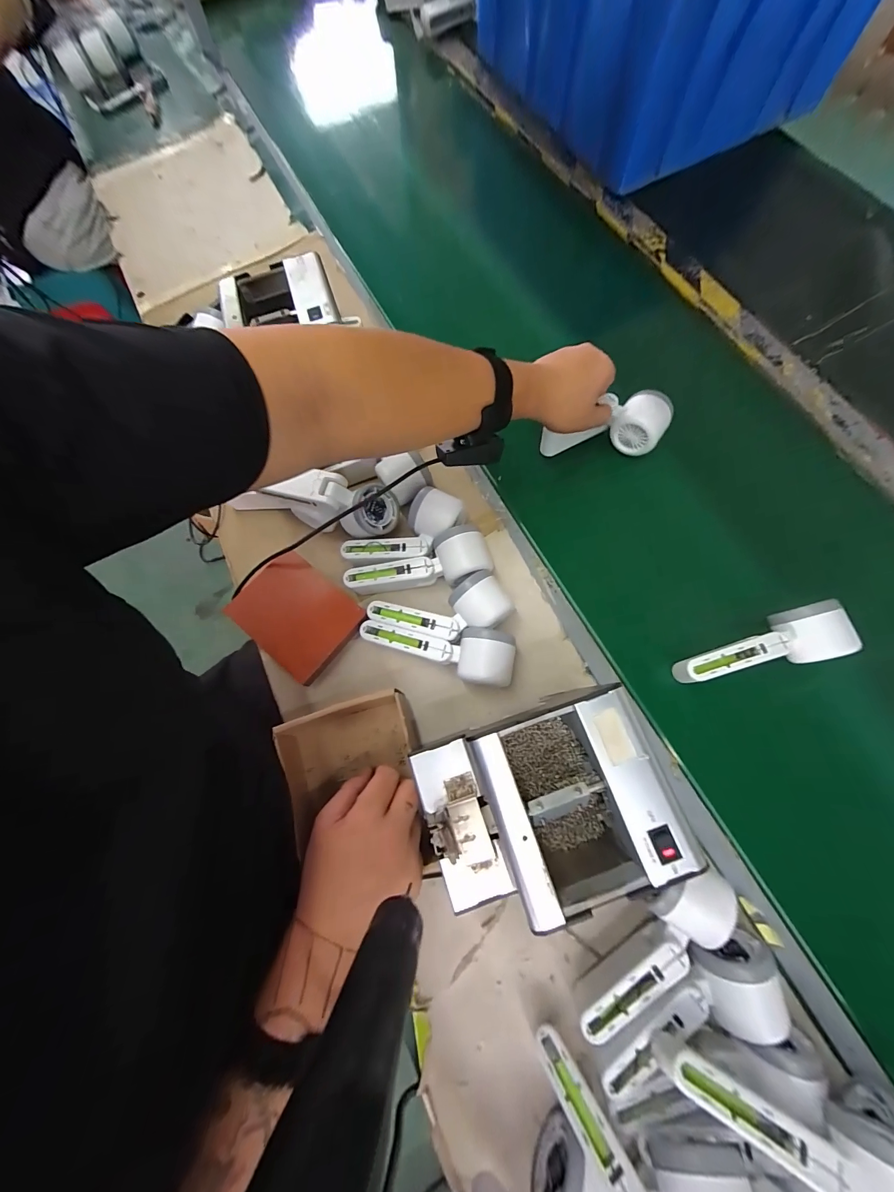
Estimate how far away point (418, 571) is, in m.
0.406
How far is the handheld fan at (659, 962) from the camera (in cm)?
32.5
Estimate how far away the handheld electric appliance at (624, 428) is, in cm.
47.6
